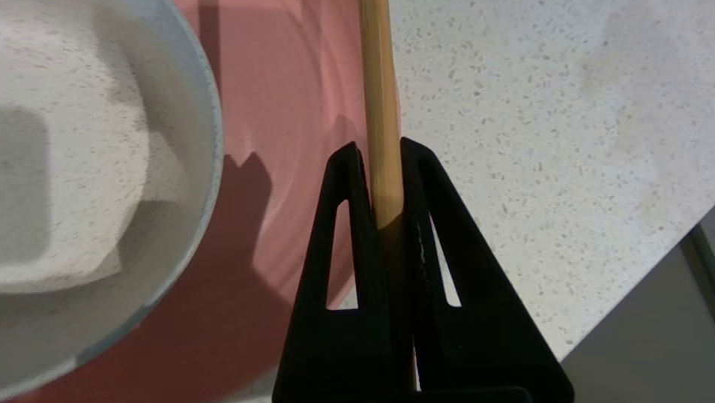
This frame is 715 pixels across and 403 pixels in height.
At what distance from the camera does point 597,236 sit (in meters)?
0.26

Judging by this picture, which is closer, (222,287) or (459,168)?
(222,287)

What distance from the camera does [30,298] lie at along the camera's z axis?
0.15 m

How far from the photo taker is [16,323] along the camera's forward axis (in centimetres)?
13.7

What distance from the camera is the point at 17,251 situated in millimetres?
147

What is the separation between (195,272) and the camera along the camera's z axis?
0.17m

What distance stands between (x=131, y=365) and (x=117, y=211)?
0.164ft

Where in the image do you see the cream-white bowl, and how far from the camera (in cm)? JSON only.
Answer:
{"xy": [13, 133], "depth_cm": 15.0}

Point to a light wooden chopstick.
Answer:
(372, 43)

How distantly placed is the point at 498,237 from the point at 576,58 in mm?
119

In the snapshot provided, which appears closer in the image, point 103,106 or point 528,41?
point 103,106

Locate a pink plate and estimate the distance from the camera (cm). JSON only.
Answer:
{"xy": [290, 58], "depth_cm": 19.4}

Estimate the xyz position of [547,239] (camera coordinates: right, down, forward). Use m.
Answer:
(0.094, 0.018, 0.246)

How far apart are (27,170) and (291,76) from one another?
0.10 metres

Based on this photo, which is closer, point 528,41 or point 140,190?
point 140,190

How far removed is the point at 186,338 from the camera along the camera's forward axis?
0.16m

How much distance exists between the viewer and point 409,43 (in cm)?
22.1

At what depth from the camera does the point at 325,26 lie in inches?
7.77

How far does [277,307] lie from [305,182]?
0.159ft

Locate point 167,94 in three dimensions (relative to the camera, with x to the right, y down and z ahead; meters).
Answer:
(-0.063, -0.035, 0.158)
